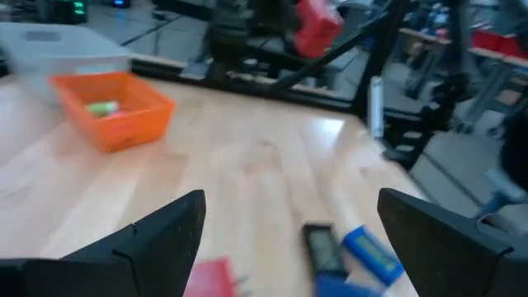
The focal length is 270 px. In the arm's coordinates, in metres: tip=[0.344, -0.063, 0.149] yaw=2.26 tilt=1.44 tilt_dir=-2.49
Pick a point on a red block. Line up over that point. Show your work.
Red block: pixel (316, 35)
Going straight down, the gripper lands: below the image
Gap right in the image ≈ 0.032 m
Gap up in the image ≈ 0.225 m
Image right, in the arm's axes = (cos(yaw), sin(yaw)) = (cos(2.26), sin(2.26)) = (-0.636, 0.772)
Image up, in the arm's axes = (-sin(yaw), cos(yaw)) = (-0.772, -0.636)
Move = gap right * image right + gap up * image up = 0.032 * (-0.636, 0.772) + 0.225 * (-0.772, -0.636) = (-0.194, -0.118) m
Goal = tip + move = (0.344, -0.063) + (-0.194, -0.118) = (0.150, -0.181) m
Length of the move = sqrt((-0.194)^2 + (-0.118)^2) = 0.227 m
Already lined up (within 0.02 m)? 0.227 >= 0.02, so no
